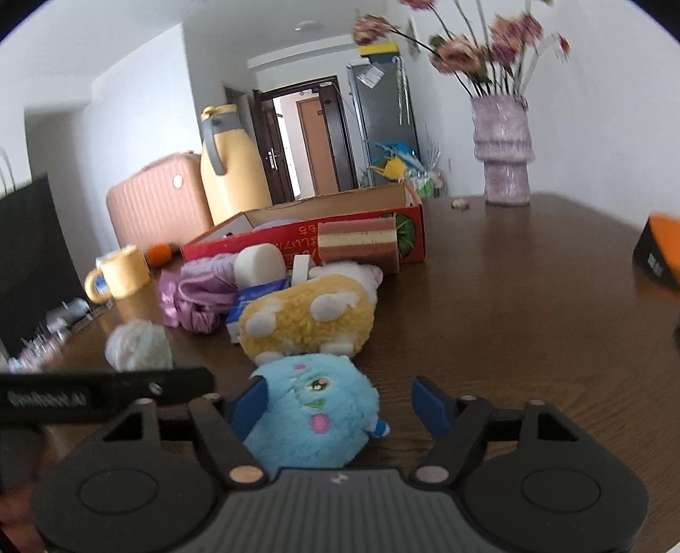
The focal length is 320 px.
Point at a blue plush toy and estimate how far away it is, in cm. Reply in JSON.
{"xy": [319, 419], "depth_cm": 13.6}
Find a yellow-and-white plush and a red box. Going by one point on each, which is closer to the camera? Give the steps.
Yellow-and-white plush: pixel (324, 314), depth ≈ 21.0 cm
Red box: pixel (341, 204), depth ≈ 57.2 cm
Comparison: 21.0 < 57.2
Answer: yellow-and-white plush
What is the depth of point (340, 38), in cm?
332.2
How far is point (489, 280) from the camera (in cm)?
30.7
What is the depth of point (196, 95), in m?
2.359
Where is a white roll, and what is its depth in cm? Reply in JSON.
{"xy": [260, 263], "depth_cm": 34.4}
